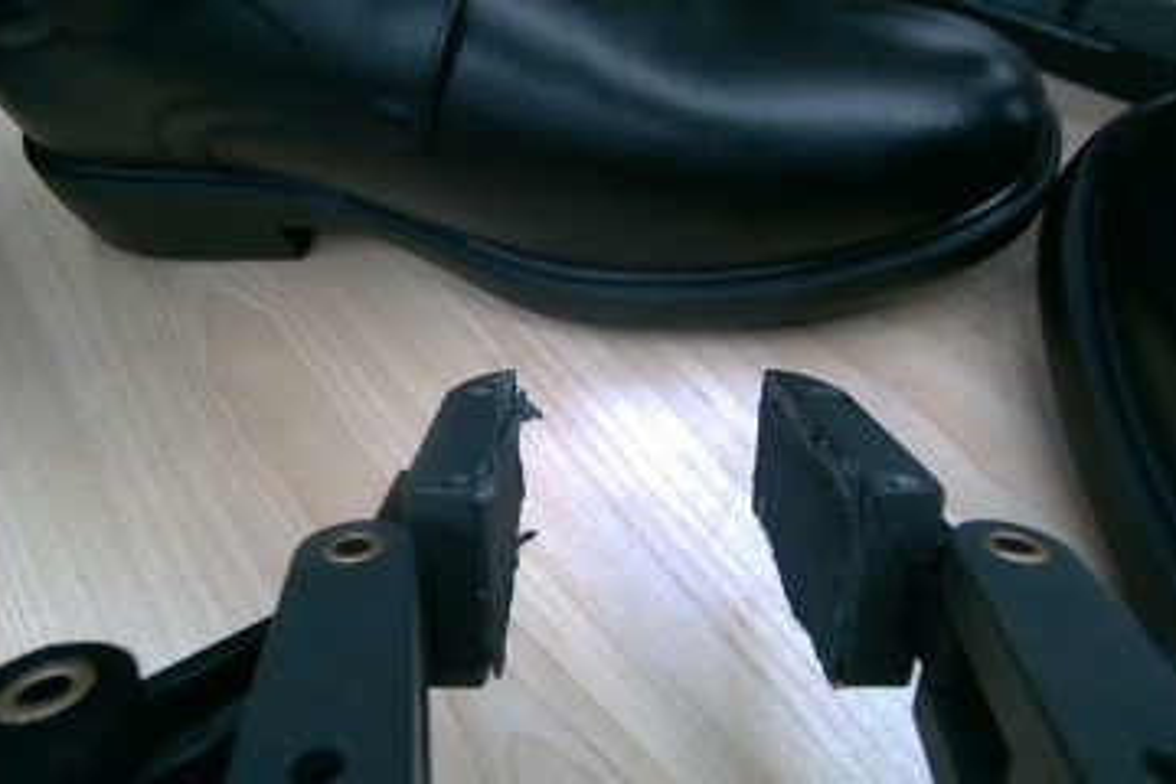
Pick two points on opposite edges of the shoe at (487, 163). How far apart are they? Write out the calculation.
Actual span ≈ 26.2 cm
Edges: (34, 163), (1056, 163)
Span in pixels = 1056 - 34 = 1022 px
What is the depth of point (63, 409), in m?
0.20
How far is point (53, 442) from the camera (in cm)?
19.8
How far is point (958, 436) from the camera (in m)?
0.16
